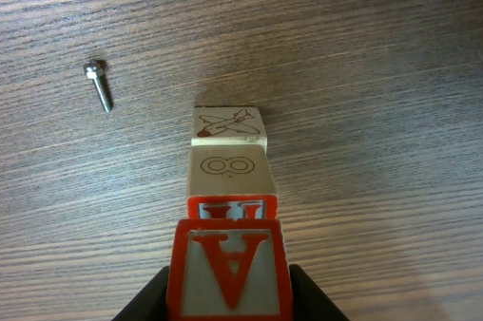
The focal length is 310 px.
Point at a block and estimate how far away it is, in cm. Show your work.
Position in the image: (229, 286)
Opposite edges: (168, 280), (289, 280)
Size in pixels = 289 - 168 = 121 px
Actual size: about 3.0 cm
Depth = focal length * actual size / size in pixels = 310 * 3.0 / 121 = 7.7 cm
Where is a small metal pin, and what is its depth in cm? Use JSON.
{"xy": [94, 70], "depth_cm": 12.5}
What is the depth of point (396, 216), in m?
0.200
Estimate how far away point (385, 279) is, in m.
0.244
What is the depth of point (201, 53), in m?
0.131
